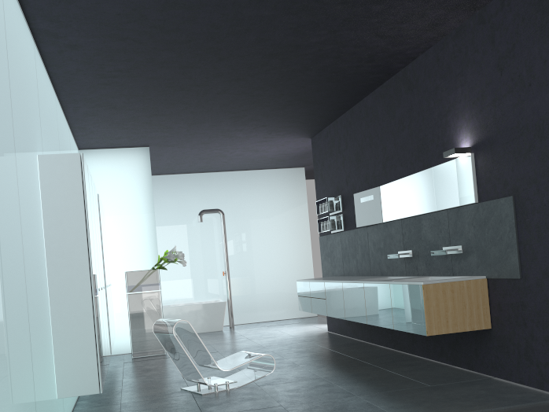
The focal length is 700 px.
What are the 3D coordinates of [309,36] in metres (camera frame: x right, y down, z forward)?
(0.38, -1.80, 7.56)

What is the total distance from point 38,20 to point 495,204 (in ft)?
15.4

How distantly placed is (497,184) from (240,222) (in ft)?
35.1

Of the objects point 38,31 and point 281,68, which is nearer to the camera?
point 38,31

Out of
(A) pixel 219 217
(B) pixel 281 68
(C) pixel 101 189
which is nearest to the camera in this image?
(B) pixel 281 68

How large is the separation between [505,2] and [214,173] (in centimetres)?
1118

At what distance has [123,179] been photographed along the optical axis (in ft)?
42.5

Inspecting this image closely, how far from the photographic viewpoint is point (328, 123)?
40.7ft

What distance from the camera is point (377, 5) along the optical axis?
679cm

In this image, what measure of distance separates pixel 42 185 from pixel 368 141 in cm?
551

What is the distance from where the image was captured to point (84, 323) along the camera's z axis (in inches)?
250

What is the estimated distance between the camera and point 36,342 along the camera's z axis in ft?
17.3

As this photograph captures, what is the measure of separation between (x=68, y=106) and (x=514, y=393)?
268 inches

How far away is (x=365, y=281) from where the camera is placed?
29.0ft

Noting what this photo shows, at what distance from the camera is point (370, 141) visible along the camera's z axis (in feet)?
34.4

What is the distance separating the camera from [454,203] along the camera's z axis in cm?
784

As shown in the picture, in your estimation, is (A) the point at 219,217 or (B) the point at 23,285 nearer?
(B) the point at 23,285

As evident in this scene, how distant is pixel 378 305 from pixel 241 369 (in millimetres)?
2291

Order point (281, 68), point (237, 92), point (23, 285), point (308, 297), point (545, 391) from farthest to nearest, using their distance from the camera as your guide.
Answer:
point (308, 297) > point (237, 92) > point (281, 68) > point (545, 391) > point (23, 285)

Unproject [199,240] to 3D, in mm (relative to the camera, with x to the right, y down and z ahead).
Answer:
(-1819, 835, 16960)

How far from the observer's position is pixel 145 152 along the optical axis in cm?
1309

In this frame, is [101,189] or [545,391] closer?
[545,391]

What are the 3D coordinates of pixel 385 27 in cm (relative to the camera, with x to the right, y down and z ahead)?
(117, -188, 745)
